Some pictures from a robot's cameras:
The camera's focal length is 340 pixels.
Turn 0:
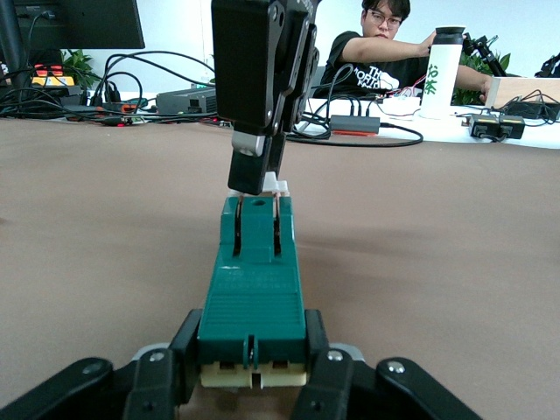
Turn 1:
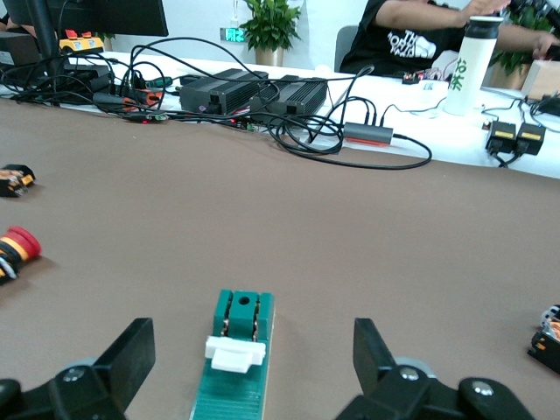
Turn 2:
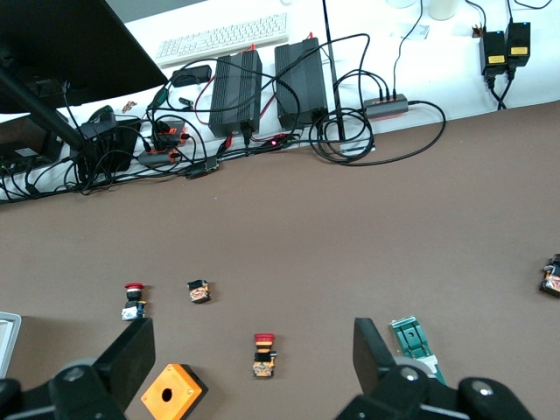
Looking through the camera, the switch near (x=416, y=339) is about 55.3 cm away.
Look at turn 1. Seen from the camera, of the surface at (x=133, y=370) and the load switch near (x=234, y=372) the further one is the load switch near (x=234, y=372).
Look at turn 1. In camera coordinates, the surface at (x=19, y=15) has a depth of 93.3 cm.
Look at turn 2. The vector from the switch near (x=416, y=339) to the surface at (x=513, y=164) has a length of 41.3 cm.
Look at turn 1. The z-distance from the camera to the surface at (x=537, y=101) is 96.4 cm.
